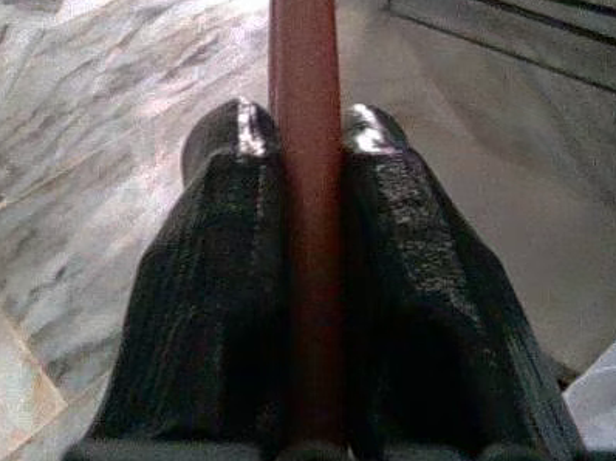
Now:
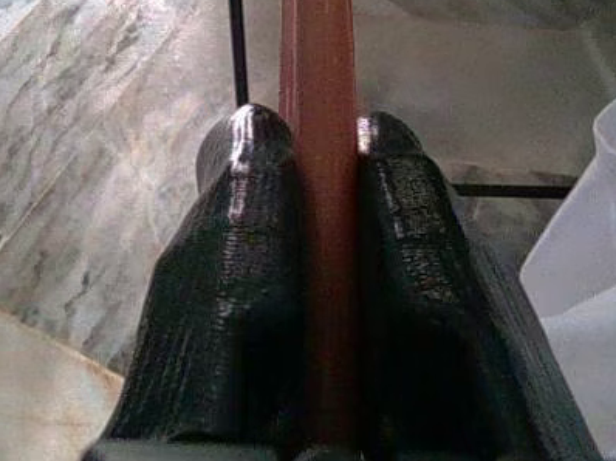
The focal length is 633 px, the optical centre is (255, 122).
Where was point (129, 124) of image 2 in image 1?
[162, 140]
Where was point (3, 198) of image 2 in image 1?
[19, 164]
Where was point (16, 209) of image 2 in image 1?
[26, 179]
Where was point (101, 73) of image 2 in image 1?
[157, 80]
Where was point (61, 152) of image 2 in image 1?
[89, 141]
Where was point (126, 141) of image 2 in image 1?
[153, 155]
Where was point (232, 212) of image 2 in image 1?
on the gripper
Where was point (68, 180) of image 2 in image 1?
[85, 170]
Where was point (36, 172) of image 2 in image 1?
[60, 150]
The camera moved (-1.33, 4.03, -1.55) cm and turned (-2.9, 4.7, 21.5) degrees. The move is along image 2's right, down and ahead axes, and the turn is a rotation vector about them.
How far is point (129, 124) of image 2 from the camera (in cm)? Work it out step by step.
Same point in image 1: (162, 140)
Lens distortion: small
Without the rotation = (162, 140) rotated by (2.9, -4.7, -21.5) degrees = (117, 152)
Parallax in y = 152 − 124 = 28 px
Pixels from centre = 152 − 122 = 30 px
Depth = (focal length × move down − pixels from centre × move ahead) ÷ parallax = (633 × 4.03 − 30 × (-1.55)) ÷ 28 = (2550.99 − (-46.5)) ÷ 28 = 2597.49 ÷ 28 = 92.8 cm
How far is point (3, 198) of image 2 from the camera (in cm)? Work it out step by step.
Same point in image 1: (19, 164)
Lens distortion: small
Without the rotation = (19, 164) rotated by (2.9, -4.7, -21.5) degrees = (-12, 229)
Parallax in y = 229 − 198 = 31 px
Pixels from centre = 229 − 122 = 107 px
Depth = (focal length × move down − pixels from centre × move ahead) ÷ parallax = (633 × 4.03 − 107 × (-1.55)) ÷ 31 = (2550.99 − (-165.85)) ÷ 31 = 2716.84 ÷ 31 = 87.6 cm
